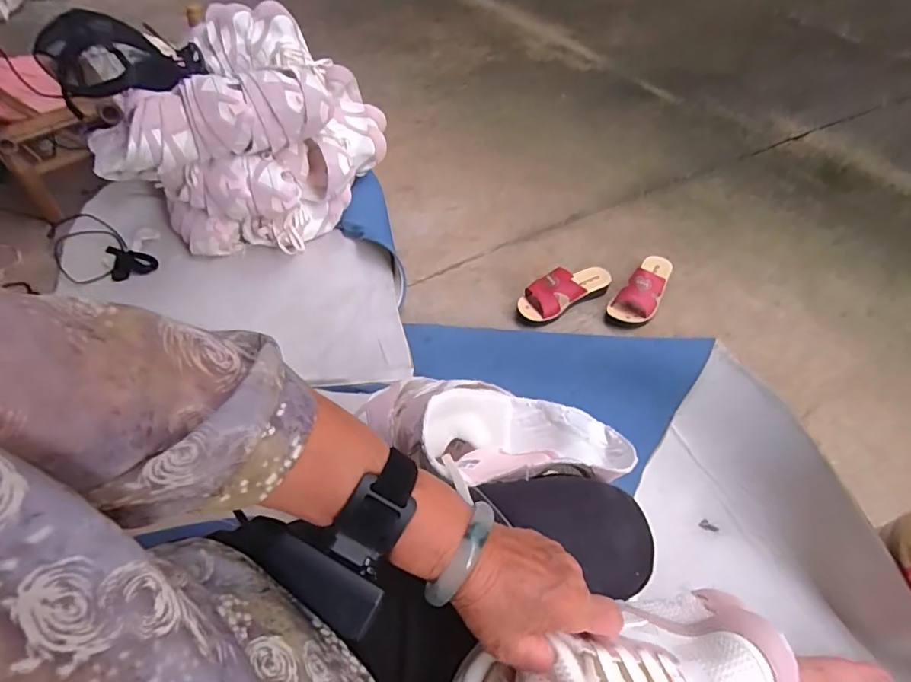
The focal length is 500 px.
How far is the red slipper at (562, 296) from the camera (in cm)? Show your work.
Opposite edges: (521, 317), (603, 268)
Real span across the view ≈ 20.1 cm
Span in pixels = sqrt((603 - 521)^2 + (317 - 268)^2) = 96 px
Distance = focal length * real span / span in pixels = 500 * 20.1 / 96 = 104.7 cm
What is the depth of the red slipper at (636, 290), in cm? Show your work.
Opposite edges: (670, 261), (619, 323)
Real span across the view ≈ 17.0 cm
Span in pixels = sqrt((670 - 619)^2 + (323 - 261)^2) = 80 px
Distance = focal length * real span / span in pixels = 500 * 17.0 / 80 = 106.2 cm
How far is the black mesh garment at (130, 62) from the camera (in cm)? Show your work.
Opposite edges: (61, 92), (199, 48)
Real span across the view ≈ 27.2 cm
Span in pixels = sqrt((199 - 61)^2 + (92 - 48)^2) = 145 px
Distance = focal length * real span / span in pixels = 500 * 27.2 / 145 = 93.8 cm
